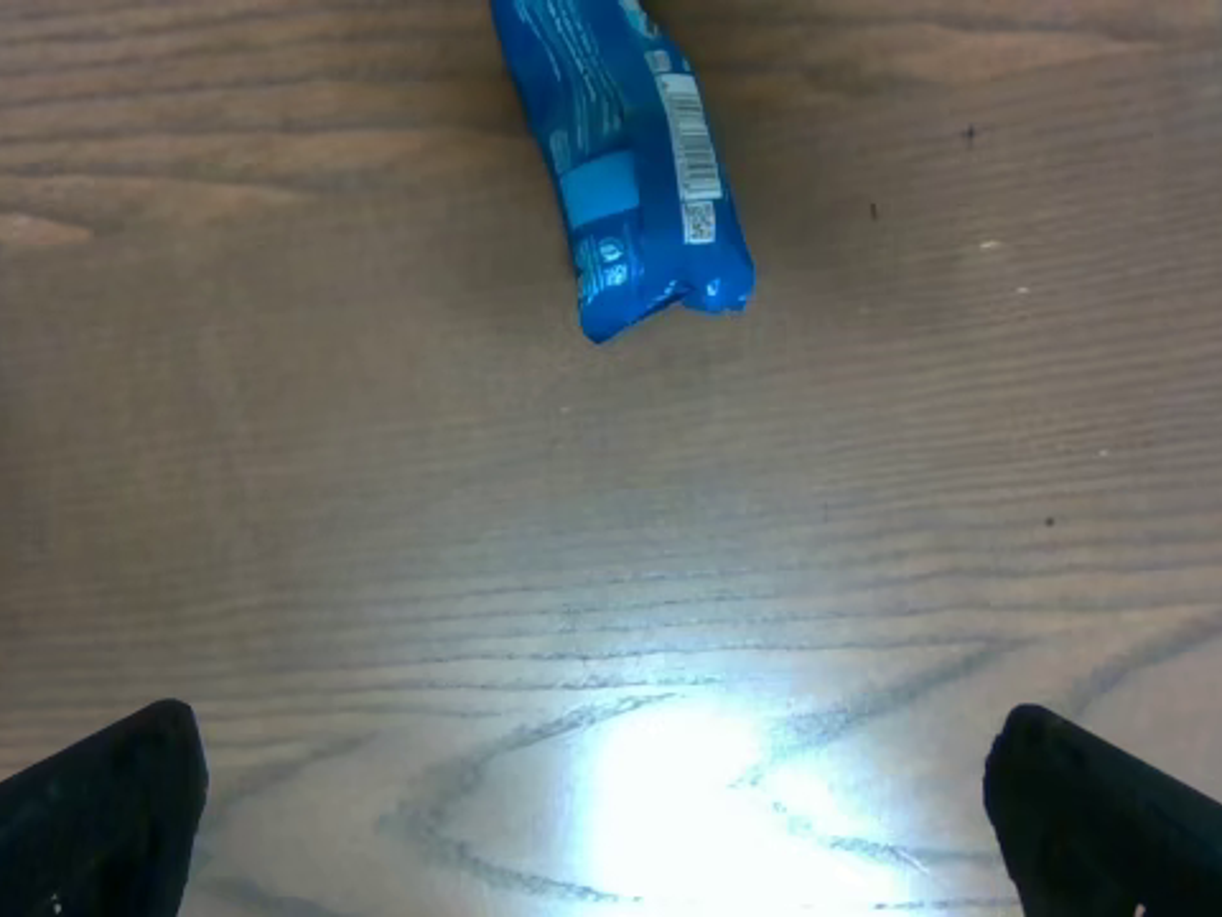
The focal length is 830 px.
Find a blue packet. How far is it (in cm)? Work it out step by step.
Pixel: (609, 90)
Opposite edges: (551, 173), (708, 128)
Size in the image = √((708 − 551)² + (173 − 128)²) = 163 px
Real size ≈ 4.6 cm
Depth = focal length × real size ÷ size in the image = 830 × 4.6 ÷ 163 = 23.4 cm
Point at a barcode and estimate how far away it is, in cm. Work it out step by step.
Pixel: (681, 100)
Opposite edges: (678, 75), (703, 200)
Size in the image = √((703 − 678)² + (200 − 75)²) = 127 px
Real size ≈ 3.6 cm
Depth = focal length × real size ÷ size in the image = 830 × 3.6 ÷ 127 = 23.5 cm
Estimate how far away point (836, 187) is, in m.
0.263
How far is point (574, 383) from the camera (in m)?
0.272
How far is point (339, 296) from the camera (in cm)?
27.3
